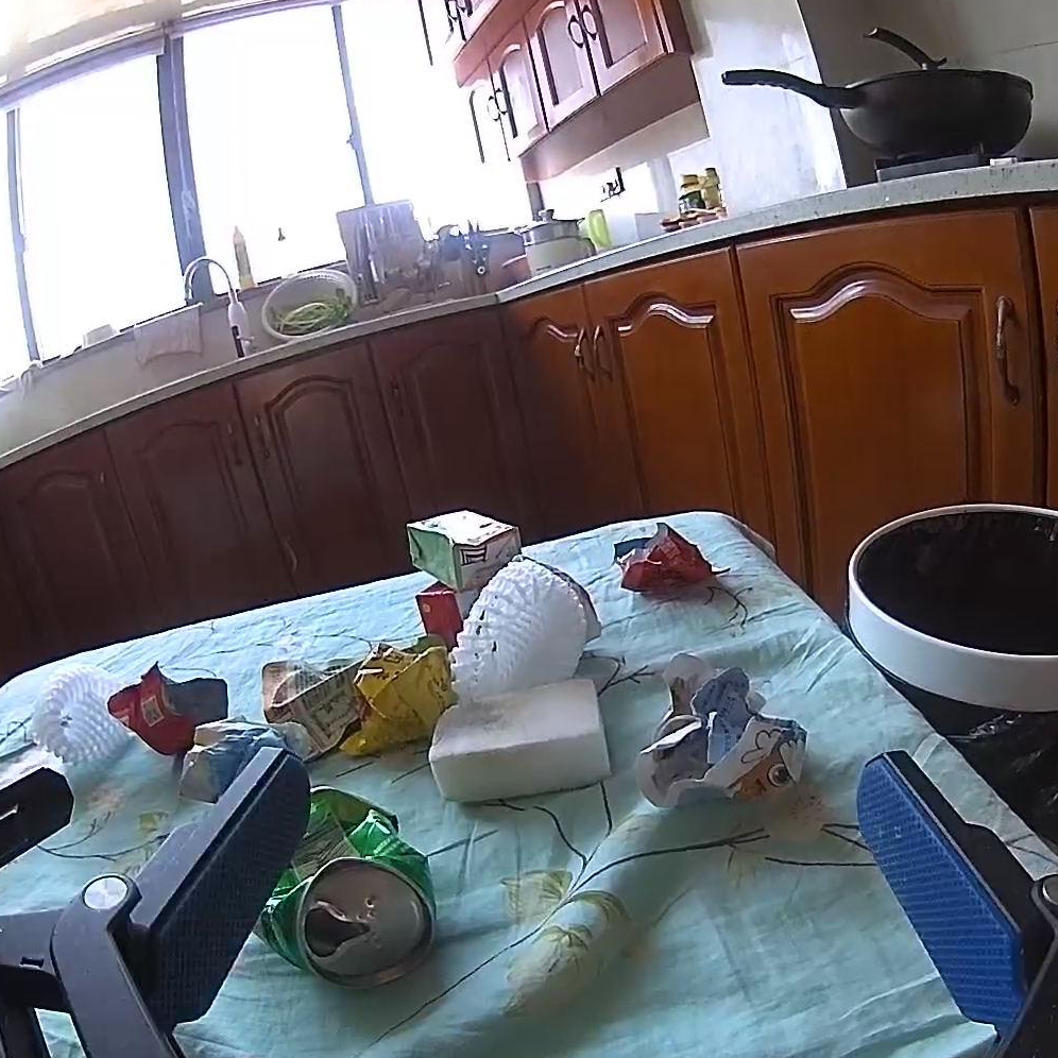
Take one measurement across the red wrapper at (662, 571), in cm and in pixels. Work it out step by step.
Real span ≈ 5.0 cm
Edge pixels: (638, 592), (693, 545)
Apparent span = √((693 - 638)² + (592 - 545)²) = 72 px
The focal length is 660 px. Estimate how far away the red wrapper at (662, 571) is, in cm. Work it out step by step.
Distance from the camera = focal length × real span / apparent span = 660 × 5.0 / 72 = 45.8 cm
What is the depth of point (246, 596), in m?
1.49
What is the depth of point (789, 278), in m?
0.78
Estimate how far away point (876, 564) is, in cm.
38.4
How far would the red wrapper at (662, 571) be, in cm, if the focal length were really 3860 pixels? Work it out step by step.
Distance from the camera = focal length × real span / apparent span = 3860 × 5.0 / 72 = 268.1 cm
